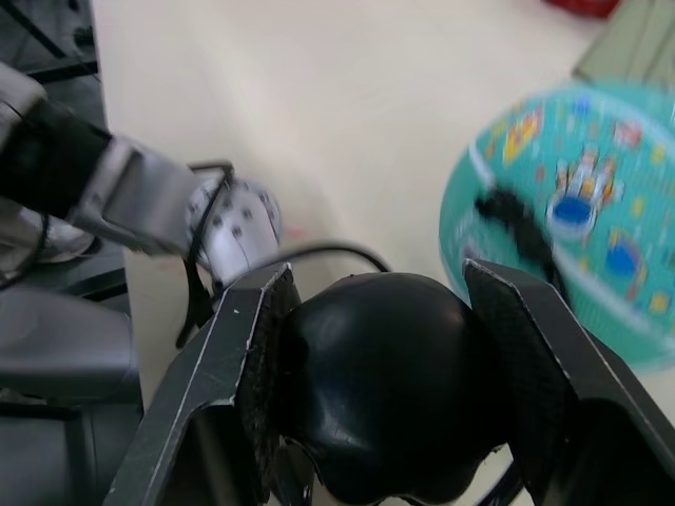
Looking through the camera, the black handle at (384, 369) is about 71 mm away.
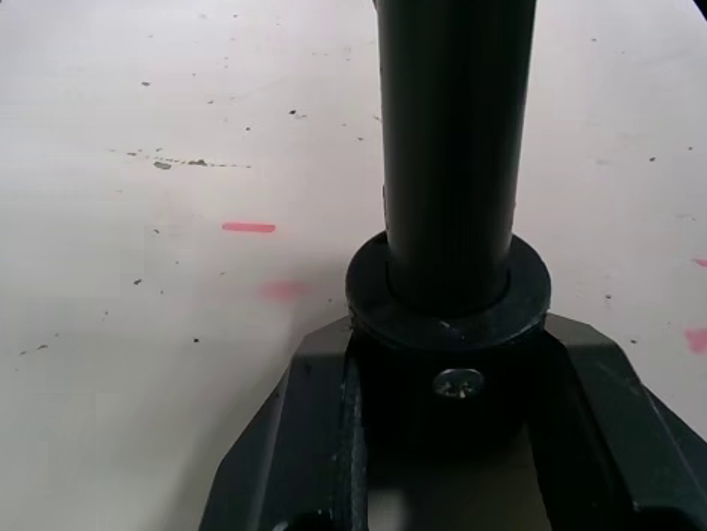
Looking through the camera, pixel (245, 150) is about 146 mm away.
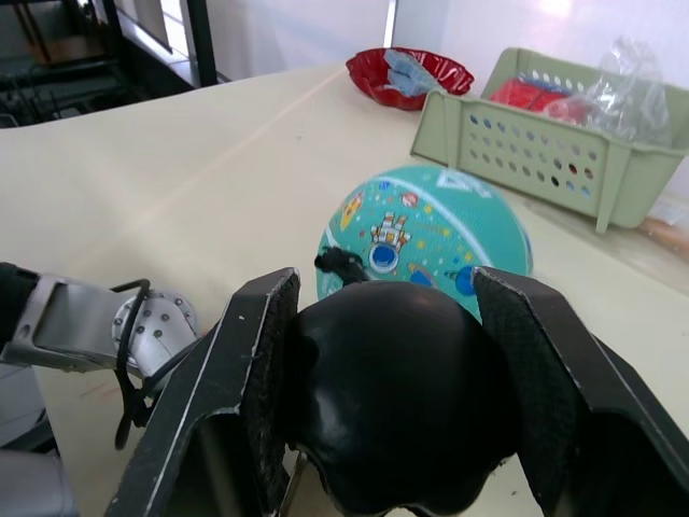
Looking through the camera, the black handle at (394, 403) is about 69 mm away.
